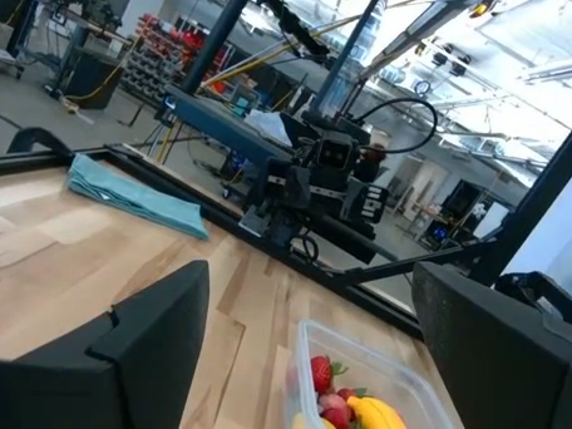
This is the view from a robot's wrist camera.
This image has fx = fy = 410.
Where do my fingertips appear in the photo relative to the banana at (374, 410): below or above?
above
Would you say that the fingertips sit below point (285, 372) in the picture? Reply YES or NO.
NO
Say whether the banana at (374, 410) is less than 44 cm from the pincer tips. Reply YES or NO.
YES
